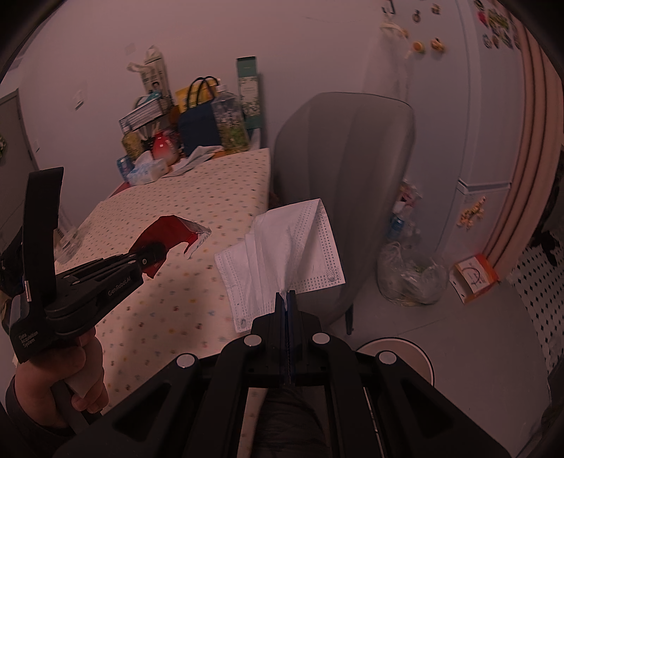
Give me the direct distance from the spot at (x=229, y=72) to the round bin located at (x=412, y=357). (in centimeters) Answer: Somewhere around 126.4cm.
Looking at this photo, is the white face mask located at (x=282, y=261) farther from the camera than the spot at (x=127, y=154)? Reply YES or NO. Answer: NO
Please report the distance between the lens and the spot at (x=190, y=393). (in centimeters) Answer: Looks like 5.3cm.
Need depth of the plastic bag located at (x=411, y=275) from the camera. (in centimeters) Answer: It's 81.5cm away.
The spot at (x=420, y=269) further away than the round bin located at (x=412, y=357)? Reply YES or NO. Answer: YES
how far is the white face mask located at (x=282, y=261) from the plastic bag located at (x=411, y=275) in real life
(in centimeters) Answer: They're about 88.9cm apart.
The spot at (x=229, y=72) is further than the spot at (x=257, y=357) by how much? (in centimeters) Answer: Roughly 68.1cm.
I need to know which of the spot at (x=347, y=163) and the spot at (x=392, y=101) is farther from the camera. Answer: The spot at (x=347, y=163) lies farther out.
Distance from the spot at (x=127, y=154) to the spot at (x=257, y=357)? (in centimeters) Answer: It's about 104.1cm.
